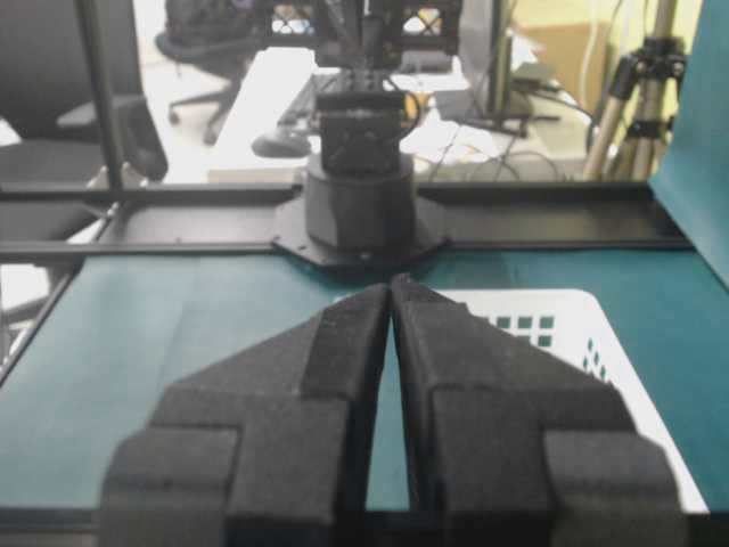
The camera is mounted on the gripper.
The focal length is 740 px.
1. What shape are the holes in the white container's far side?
The holes are roughly square.
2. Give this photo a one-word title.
Workstation
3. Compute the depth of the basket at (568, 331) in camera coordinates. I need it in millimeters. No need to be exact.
556 mm
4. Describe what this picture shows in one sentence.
A dark gripper reaches over a teal work surface with a white perforated basket on it, while a black mechanical stand and a cluttered office area are visible behind.
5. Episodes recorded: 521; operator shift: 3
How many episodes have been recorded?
521 episodes have been recorded.
